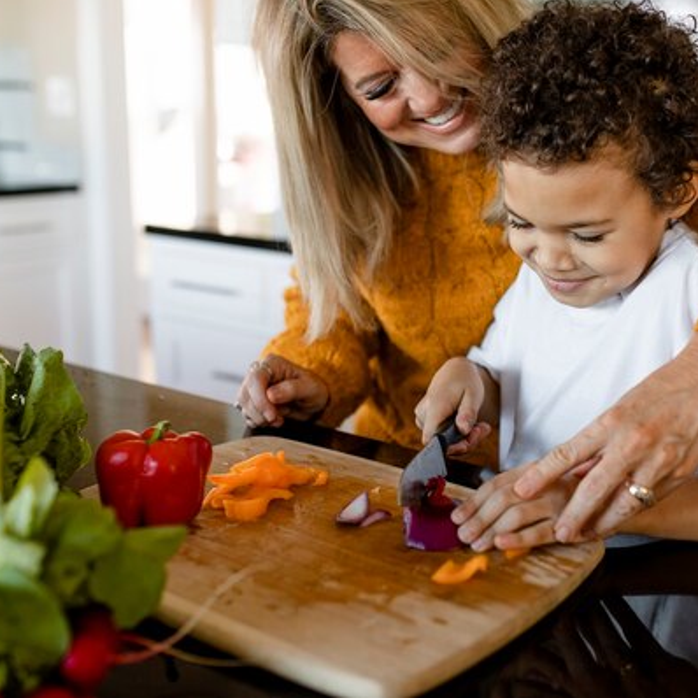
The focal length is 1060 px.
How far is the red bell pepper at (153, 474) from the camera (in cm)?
97.0
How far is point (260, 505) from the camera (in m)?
1.004
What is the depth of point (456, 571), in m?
0.875
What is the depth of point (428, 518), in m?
0.939
